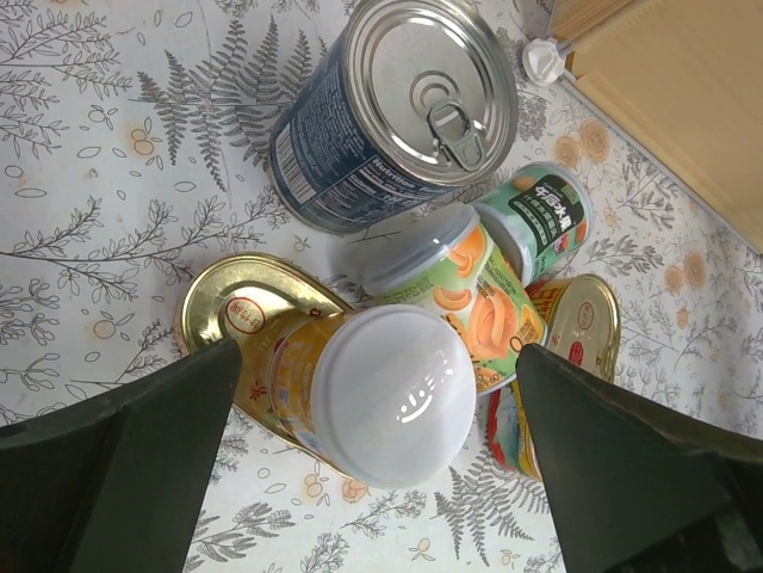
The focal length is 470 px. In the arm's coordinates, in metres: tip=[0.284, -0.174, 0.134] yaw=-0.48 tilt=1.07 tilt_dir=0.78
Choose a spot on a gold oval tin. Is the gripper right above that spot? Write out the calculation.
Gold oval tin: at (250, 297)
Spot straight below the gripper: (358, 350)
Error right in the picture ≈ -0.019 m
Error up in the picture ≈ 0.023 m
Picture right, in the arm's axes = (cos(yaw), sin(yaw)) = (cos(-0.48), sin(-0.48)) = (0.887, -0.462)
Picture up, in the arm's axes = (-sin(yaw), cos(yaw)) = (0.462, 0.887)
Move = error right * picture right + error up * picture up = -0.019 * (0.887, -0.462) + 0.023 * (0.462, 0.887) = (-0.006, 0.029) m
New position = tip + move = (0.284, -0.174) + (-0.006, 0.029) = (0.278, -0.145) m
Length of the move = sqrt((-0.006)^2 + 0.029^2) = 0.030 m
Lined up (within 0.02 m)? 0.030 >= 0.02, so no
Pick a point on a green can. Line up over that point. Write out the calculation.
Green can: at (537, 215)
Spot straight below the gripper: (358, 350)
Error right in the picture ≈ 0.138 m
Error up in the picture ≈ 0.077 m
Picture right, in the arm's axes = (cos(yaw), sin(yaw)) = (cos(-0.48), sin(-0.48)) = (0.887, -0.462)
Picture up, in the arm's axes = (-sin(yaw), cos(yaw)) = (0.462, 0.887)
Move = error right * picture right + error up * picture up = 0.138 * (0.887, -0.462) + 0.077 * (0.462, 0.887) = (0.158, 0.005) m
New position = tip + move = (0.284, -0.174) + (0.158, 0.005) = (0.442, -0.169) m
Length of the move = sqrt(0.158^2 + 0.005^2) = 0.158 m
Lined up already (within 0.02 m)? 0.158 >= 0.02, so no
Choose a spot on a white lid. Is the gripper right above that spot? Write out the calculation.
White lid: at (394, 399)
Spot straight below the gripper: (358, 350)
Error right in the picture ≈ 0.015 m
Error up in the picture ≈ -0.017 m
Picture right, in the arm's axes = (cos(yaw), sin(yaw)) = (cos(-0.48), sin(-0.48)) = (0.887, -0.462)
Picture up, in the arm's axes = (-sin(yaw), cos(yaw)) = (0.462, 0.887)
Move = error right * picture right + error up * picture up = 0.015 * (0.887, -0.462) + (-0.017) * (0.462, 0.887) = (0.005, -0.022) m
New position = tip + move = (0.284, -0.174) + (0.005, -0.022) = (0.289, -0.196) m
Length of the move = sqrt(0.005^2 + (-0.022)^2) = 0.023 m
Lined up (within 0.02 m)? 0.023 >= 0.02, so no
